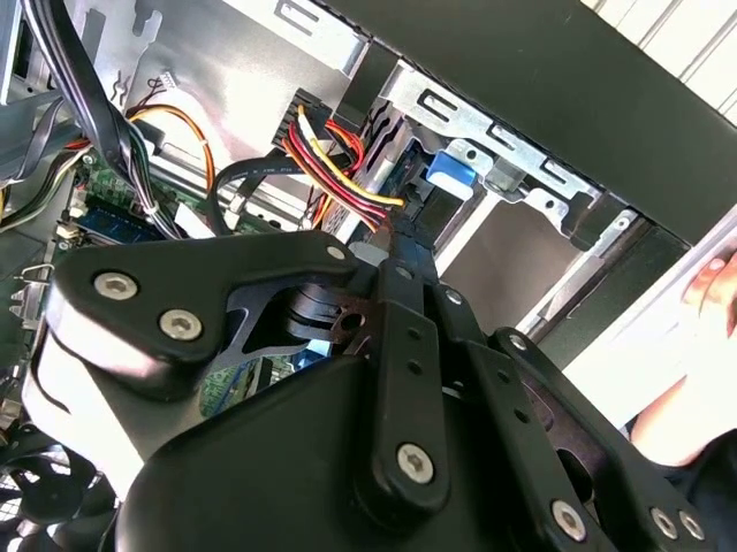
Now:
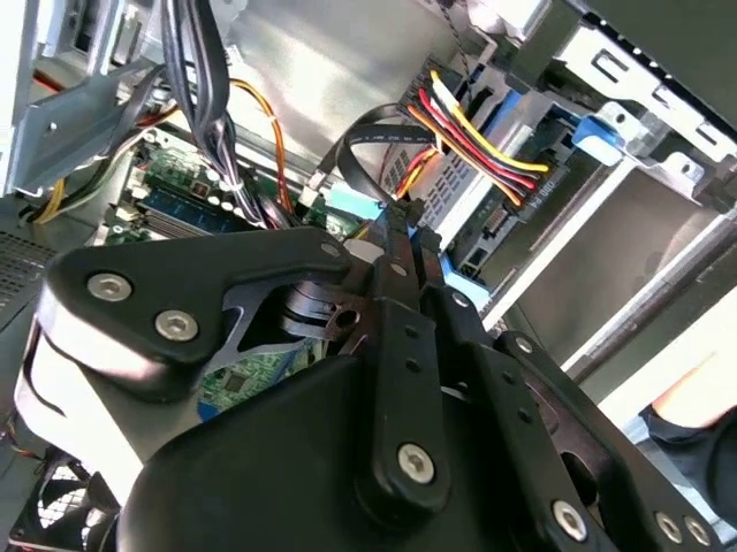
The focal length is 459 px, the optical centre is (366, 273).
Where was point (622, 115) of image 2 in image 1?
[472, 151]
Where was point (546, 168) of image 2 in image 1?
[401, 202]
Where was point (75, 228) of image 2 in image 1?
[25, 243]
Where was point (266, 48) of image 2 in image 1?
[199, 75]
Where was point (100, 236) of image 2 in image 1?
[49, 251]
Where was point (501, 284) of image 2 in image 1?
hidden
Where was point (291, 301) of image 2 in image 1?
moved
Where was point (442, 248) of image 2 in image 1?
hidden
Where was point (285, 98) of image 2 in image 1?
[221, 122]
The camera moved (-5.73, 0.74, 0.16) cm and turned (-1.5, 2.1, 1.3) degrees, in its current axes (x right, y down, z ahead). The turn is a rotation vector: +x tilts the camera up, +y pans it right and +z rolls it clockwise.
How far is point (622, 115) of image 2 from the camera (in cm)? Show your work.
In image 1: (472, 151)
Lens distortion: small
Corrected for the turn = (472, 151) rotated by (1.5, -2.1, -1.3) degrees = (452, 137)
Parallax in x = 452 - 622 = -170 px
Pixels from centre = 452 - 366 = 86 px
Depth = (focal length × move right - pixels from centre × move ahead) / parallax = (459 × (-5.73) - 86 × 0.16) / (-170) = (-2630.07 - 13.76) / (-170) = -2643.83 / (-170) = 15.6 cm
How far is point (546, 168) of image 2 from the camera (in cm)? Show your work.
In image 1: (401, 202)
Lens distortion: small
Corrected for the turn = (401, 202) rotated by (1.5, -2.1, -1.3) degrees = (382, 189)
Parallax in x = 382 - 546 = -164 px
Pixels from centre = 382 - 366 = 16 px
Depth = (focal length × move right - pixels from centre × move ahead) / parallax = (459 × (-5.73) - 16 × 0.16) / (-164) = (-2630.07 - 2.56) / (-164) = -2632.63 / (-164) = 16.1 cm
